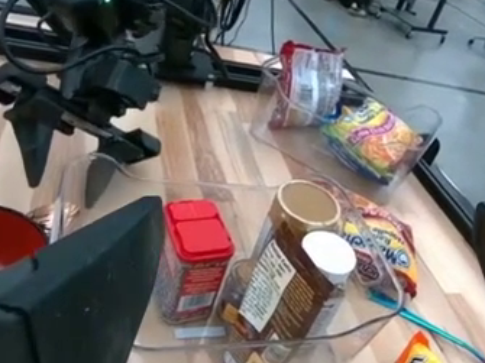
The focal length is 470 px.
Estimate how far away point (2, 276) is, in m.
0.07
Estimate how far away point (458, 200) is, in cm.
69.7
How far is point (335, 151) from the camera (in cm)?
65.2
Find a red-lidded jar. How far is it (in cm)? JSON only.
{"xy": [199, 245], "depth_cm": 36.8}
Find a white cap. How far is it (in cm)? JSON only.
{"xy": [327, 248], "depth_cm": 37.5}
